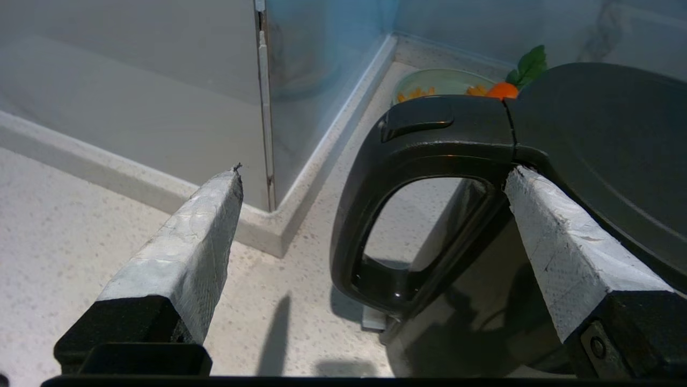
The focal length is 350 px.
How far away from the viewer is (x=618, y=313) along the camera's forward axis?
0.08 m

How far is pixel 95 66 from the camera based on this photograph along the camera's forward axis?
0.826 ft

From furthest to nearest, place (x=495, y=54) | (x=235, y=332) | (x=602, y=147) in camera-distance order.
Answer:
(x=495, y=54) > (x=235, y=332) > (x=602, y=147)

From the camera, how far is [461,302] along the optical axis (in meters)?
0.17

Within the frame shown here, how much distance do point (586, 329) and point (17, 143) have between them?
1.612 feet

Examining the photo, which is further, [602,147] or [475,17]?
[475,17]

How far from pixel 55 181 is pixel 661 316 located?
464 millimetres

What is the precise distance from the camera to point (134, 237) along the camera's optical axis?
326 mm

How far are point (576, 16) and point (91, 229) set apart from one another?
0.62 metres

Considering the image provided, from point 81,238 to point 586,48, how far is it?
64.3cm

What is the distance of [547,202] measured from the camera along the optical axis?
0.11 m

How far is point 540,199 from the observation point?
10.9 centimetres

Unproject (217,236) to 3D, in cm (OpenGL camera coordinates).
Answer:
(-3.9, -1.1, -10.6)

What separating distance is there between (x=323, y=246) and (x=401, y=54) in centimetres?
37.8

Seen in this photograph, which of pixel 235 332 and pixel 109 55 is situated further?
pixel 235 332

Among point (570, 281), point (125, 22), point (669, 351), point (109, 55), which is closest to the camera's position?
point (669, 351)

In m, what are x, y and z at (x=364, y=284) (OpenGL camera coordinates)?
(0.011, -0.046, -0.193)

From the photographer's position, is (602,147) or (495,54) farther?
(495,54)

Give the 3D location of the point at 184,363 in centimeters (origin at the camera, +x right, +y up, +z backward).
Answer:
(-3.2, -3.2, -6.9)

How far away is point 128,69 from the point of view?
243mm

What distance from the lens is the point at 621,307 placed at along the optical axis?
7.6cm

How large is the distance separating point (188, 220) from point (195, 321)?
0.03 meters

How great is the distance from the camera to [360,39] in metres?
0.40
